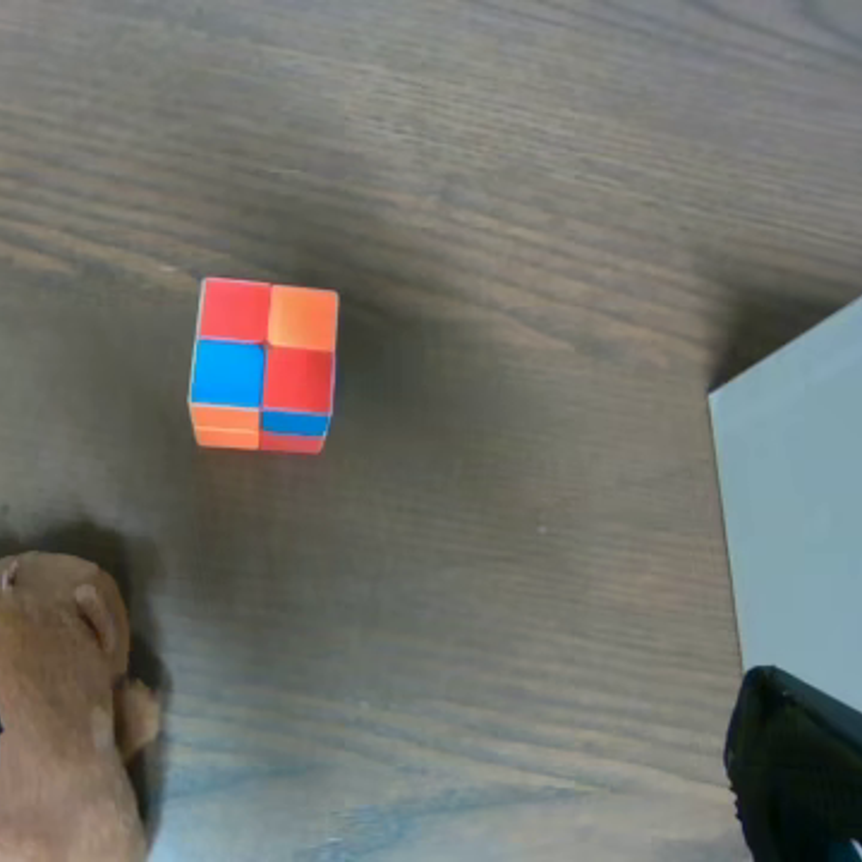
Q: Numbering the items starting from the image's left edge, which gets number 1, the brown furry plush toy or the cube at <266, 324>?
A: the brown furry plush toy
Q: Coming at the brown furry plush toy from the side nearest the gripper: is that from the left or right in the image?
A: right
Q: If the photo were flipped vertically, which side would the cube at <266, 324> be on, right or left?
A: left
